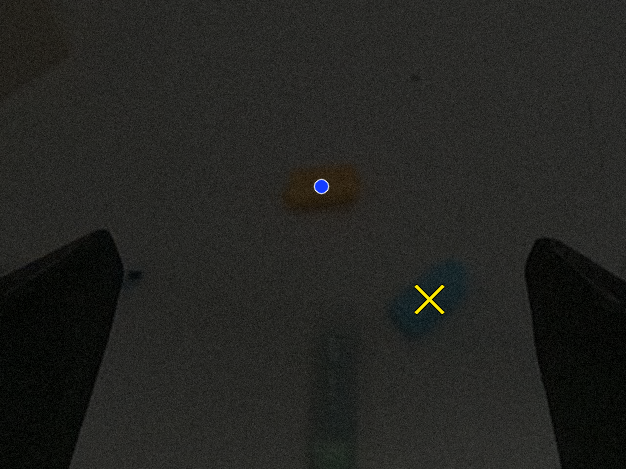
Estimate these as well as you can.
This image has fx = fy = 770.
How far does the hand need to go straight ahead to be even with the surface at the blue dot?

Around 18.9 centimetres to go.

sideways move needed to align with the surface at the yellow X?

Roughly 4.5 centimetres to the right.

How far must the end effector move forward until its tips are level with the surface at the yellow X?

The surface at the yellow X: 12.0 centimetres.

